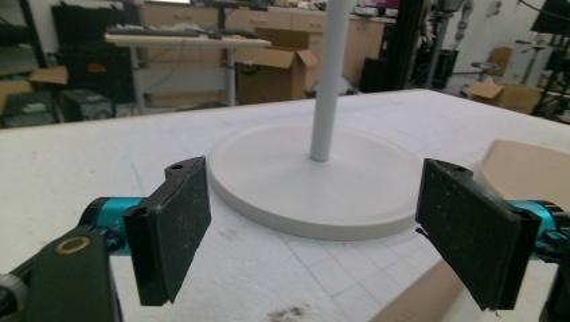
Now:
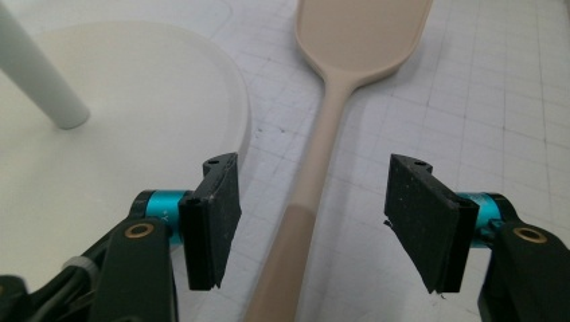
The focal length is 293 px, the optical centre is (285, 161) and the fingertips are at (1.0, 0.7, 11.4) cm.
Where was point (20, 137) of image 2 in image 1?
[289, 156]
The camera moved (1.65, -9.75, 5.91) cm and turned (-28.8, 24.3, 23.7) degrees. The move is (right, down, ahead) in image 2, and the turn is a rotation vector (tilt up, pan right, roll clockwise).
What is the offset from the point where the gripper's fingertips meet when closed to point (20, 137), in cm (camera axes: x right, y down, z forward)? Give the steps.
In image 1: (289, 156)
Lens distortion: small
Without the rotation = (289, 156) rotated by (28.8, -24.3, -23.7) degrees = (109, 16)
Parallax in y = 16 - 137 = -121 px
Pixels from centre = 16 - 161 = -145 px
Depth = (focal length · move down - pixels from centre · move ahead) / parallax = (293 · (-9.75) - (-145) · 5.91) / (-121) = (-2856.75 - (-856.95)) / (-121) = -1999.8 / (-121) = 16.5 cm
Right of the camera ≈ -15.1 cm
Down from the camera ≈ -1.3 cm
Offset = (right, down, depth) - fingertips = (-15.1, -1.3, 16.5) - (1.0, 0.7, 11.4) = (-16.1, -2.0, 5.1) cm
Would closing now pinch that exact spot? no
